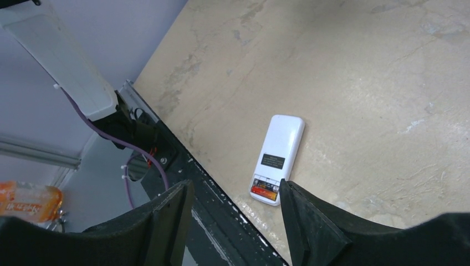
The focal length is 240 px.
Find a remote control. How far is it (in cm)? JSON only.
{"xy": [281, 145], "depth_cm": 35.4}
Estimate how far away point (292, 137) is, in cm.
34.9
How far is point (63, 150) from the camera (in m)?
0.73
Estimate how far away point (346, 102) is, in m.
0.34
